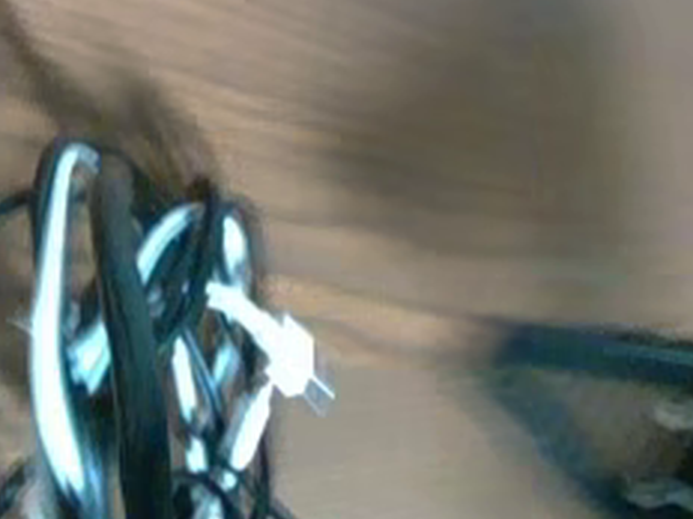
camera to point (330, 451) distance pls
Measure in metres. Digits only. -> 0.374
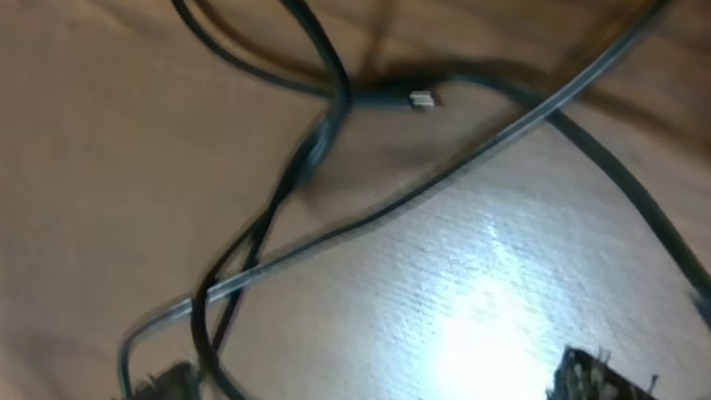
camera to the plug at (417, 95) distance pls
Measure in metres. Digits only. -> 0.173
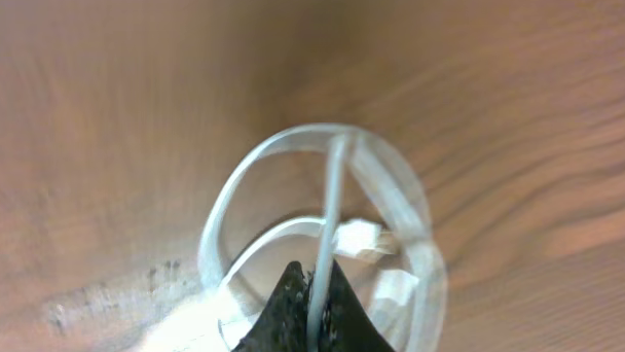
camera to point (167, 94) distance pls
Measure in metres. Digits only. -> 0.160
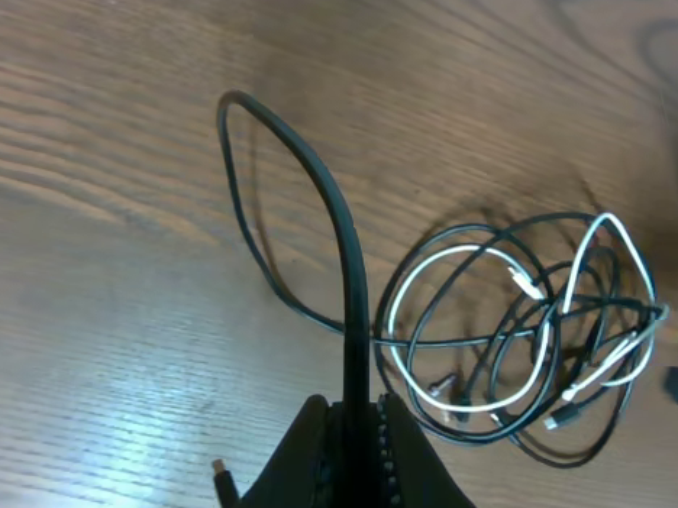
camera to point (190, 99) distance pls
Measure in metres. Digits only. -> 0.315
